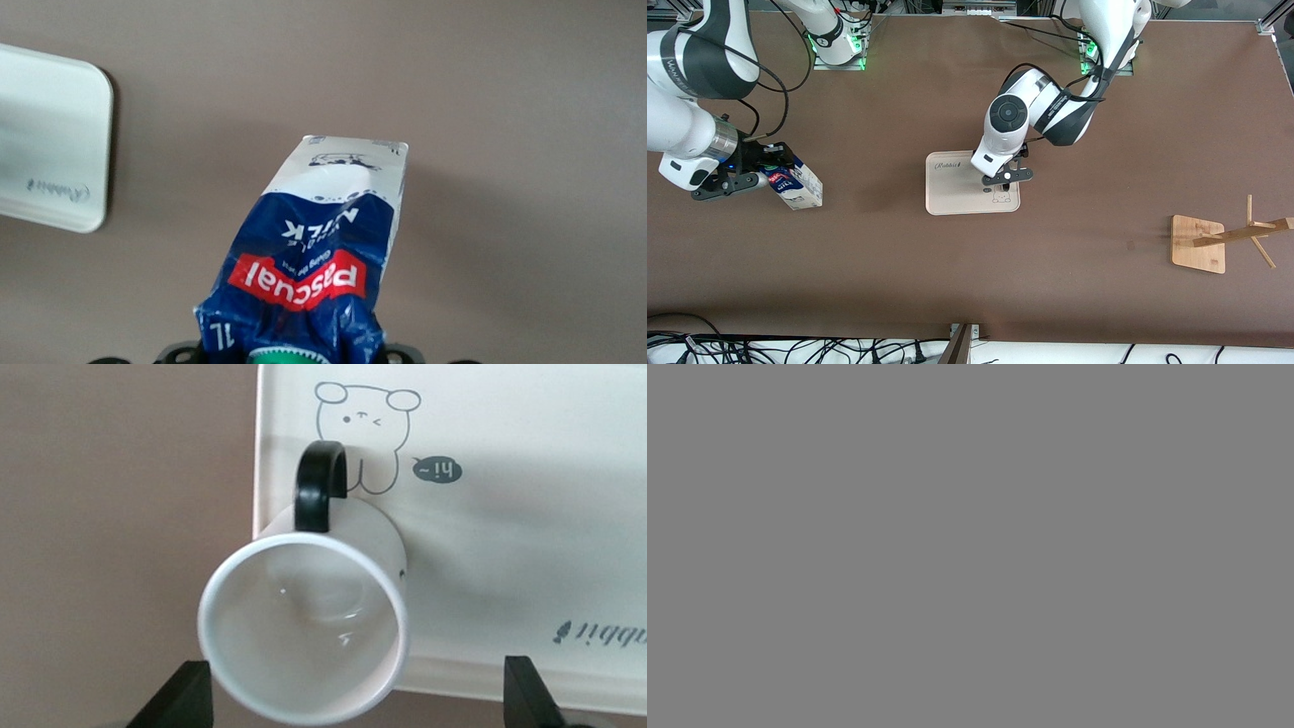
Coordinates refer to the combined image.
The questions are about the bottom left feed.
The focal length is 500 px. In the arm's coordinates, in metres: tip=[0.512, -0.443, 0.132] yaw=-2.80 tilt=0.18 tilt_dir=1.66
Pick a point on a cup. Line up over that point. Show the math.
Cup: pixel (305, 645)
Spot straight below the gripper: (384, 526)
Offset right in the picture ≈ -0.044 m
Offset up in the picture ≈ -0.058 m
Picture right, in the arm's axes = (cos(yaw), sin(yaw)) = (cos(-2.80), sin(-2.80)) = (-0.942, -0.335)
Picture up, in the arm's axes = (-sin(yaw), cos(yaw)) = (0.335, -0.942)
Move = offset right × picture right + offset up × picture up = -0.044 × (-0.942, -0.335) + (-0.058) × (0.335, -0.942) = (0.022, 0.069) m
New position = tip + move = (0.512, -0.443) + (0.022, 0.069) = (0.534, -0.374) m
Length of the move = √(0.022² + 0.069²) = 0.072 m
Lined up to begin with (within 0.02 m)? 0.072 ≥ 0.02, so no
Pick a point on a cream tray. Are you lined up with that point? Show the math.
Cream tray: pixel (593, 503)
Spot straight below the gripper: (384, 526)
Offset right in the picture ≈ 0.123 m
Offset up in the picture ≈ 0.014 m
Picture right, in the arm's axes = (cos(yaw), sin(yaw)) = (cos(-2.80), sin(-2.80)) = (-0.942, -0.335)
Picture up, in the arm's axes = (-sin(yaw), cos(yaw)) = (0.335, -0.942)
Move = offset right × picture right + offset up × picture up = 0.123 × (-0.942, -0.335) + 0.014 × (0.335, -0.942) = (-0.111, -0.054) m
New position = tip + move = (0.512, -0.443) + (-0.111, -0.054) = (0.401, -0.497) m
Length of the move = √((-0.111)² + (-0.054)²) = 0.123 m
Lined up (within 0.02 m)? 0.123 ≥ 0.02, so no
